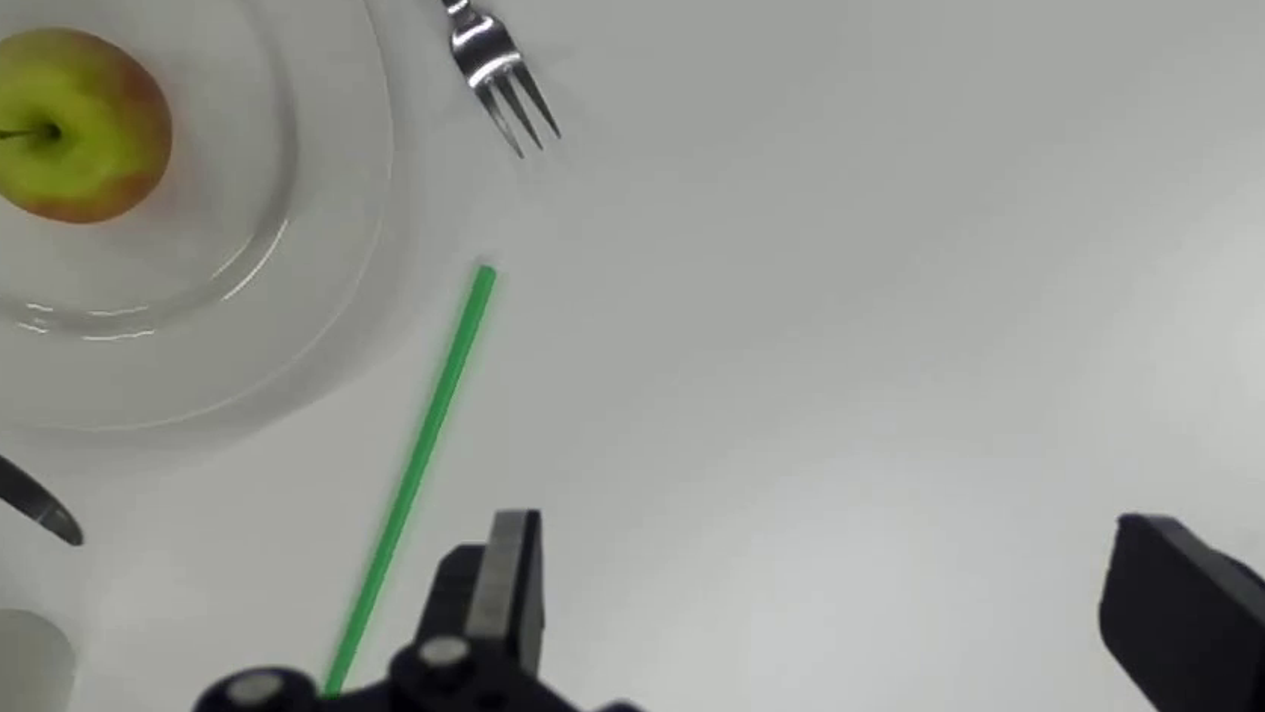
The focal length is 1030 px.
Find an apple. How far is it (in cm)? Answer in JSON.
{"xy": [62, 102], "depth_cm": 34.9}
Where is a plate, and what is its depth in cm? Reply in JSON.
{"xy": [35, 321], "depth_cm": 43.3}
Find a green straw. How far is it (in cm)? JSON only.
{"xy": [485, 272], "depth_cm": 46.6}
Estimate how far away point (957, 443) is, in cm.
53.9
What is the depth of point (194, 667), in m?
0.518
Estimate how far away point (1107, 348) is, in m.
0.531
